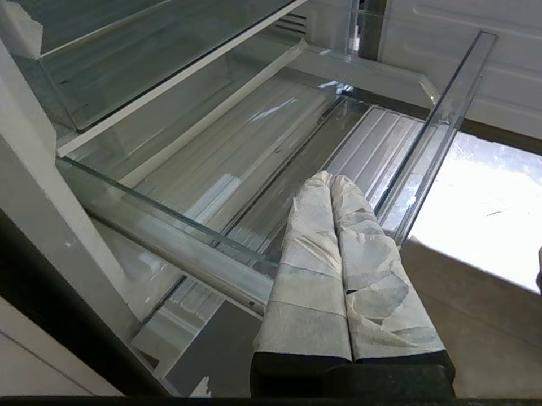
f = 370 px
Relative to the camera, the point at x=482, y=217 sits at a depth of 57.8 inches.
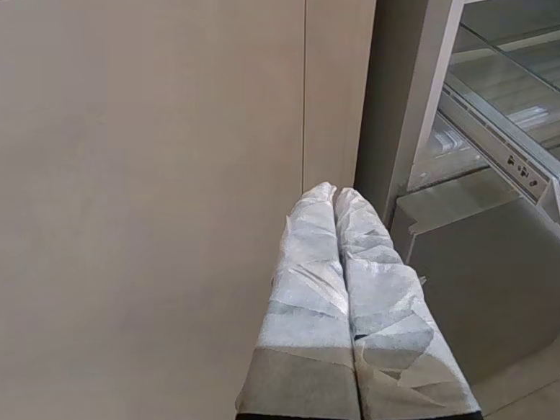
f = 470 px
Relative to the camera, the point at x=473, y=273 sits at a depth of 25.9 inches.
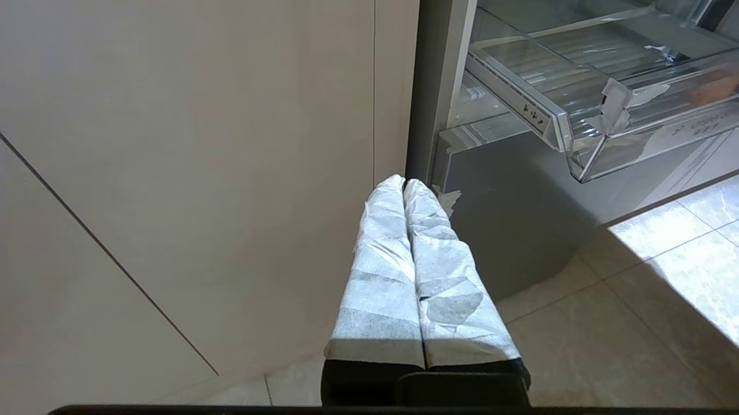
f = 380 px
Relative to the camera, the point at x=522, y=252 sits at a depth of 40.9 inches.
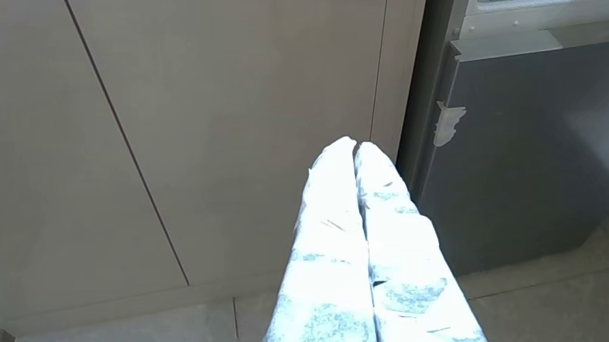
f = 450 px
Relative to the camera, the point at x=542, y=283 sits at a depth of 50.4 inches.
